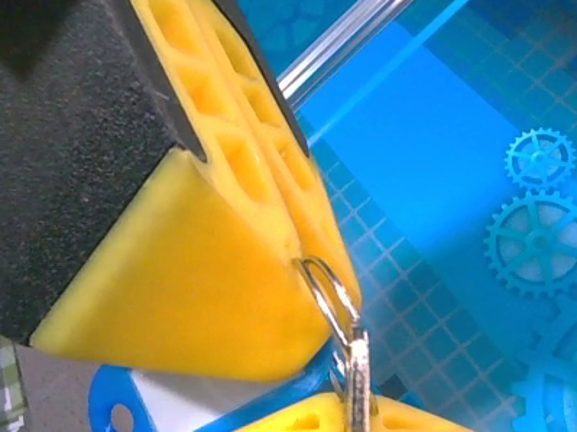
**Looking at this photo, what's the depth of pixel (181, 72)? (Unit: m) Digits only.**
0.081

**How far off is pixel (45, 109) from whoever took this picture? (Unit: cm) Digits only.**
7.3

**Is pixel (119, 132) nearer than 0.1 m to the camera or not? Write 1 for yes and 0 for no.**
1

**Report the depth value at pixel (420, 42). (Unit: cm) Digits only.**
78.1

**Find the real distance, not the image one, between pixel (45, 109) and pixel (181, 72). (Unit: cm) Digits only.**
1.8

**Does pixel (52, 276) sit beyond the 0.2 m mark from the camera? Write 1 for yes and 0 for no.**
0

